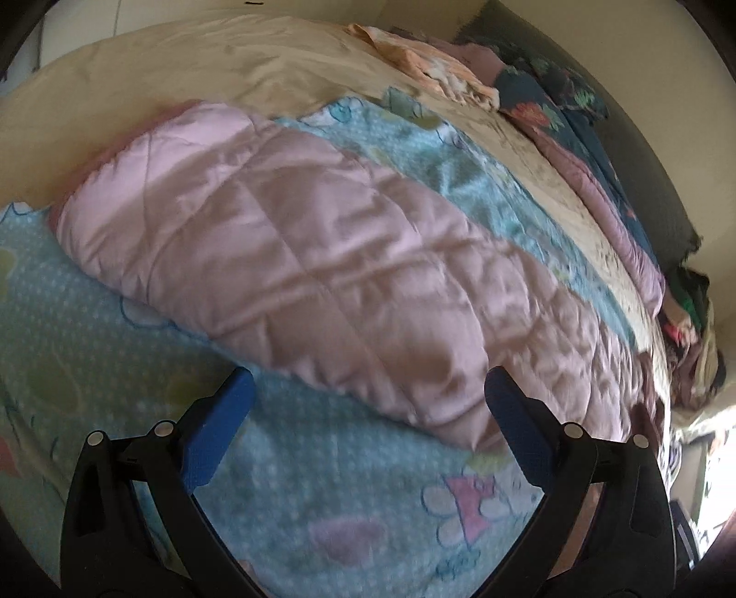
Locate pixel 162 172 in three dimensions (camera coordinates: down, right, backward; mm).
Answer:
(-56, -96, -98)

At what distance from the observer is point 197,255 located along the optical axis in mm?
88

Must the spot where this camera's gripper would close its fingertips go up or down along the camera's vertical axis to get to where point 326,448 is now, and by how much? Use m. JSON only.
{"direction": "down", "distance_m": 0.031}

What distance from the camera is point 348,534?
0.090 metres

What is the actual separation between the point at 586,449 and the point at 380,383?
72 mm

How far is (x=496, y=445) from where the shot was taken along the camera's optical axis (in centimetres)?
11.4

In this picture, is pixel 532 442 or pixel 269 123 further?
pixel 269 123

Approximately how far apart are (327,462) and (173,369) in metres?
0.074

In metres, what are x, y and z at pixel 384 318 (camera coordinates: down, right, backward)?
(0.009, 0.006, -0.106)

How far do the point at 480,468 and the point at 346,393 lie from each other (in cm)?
10.5

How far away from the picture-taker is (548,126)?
0.747m

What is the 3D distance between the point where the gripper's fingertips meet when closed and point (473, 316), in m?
0.059

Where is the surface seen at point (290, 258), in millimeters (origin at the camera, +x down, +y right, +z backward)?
(-13, -29, -103)

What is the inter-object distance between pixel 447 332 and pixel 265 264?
0.079 m

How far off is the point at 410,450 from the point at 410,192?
0.481 ft

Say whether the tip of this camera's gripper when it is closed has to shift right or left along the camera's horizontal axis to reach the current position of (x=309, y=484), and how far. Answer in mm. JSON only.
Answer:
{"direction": "left", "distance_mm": 24}

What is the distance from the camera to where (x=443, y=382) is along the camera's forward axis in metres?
0.107

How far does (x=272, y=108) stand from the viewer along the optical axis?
0.696 feet

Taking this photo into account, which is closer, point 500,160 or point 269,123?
point 269,123

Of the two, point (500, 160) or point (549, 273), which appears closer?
point (549, 273)

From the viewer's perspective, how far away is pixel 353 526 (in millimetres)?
93

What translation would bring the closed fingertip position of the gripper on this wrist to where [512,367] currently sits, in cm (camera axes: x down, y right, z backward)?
(0.5, 7.7, -0.2)

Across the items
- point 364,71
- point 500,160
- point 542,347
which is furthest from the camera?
point 500,160

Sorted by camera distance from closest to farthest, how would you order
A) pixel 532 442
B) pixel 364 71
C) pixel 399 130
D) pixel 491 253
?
1. pixel 532 442
2. pixel 491 253
3. pixel 399 130
4. pixel 364 71

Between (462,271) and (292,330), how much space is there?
4.08 inches

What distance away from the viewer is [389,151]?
25.0 centimetres

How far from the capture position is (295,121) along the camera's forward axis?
0.207m
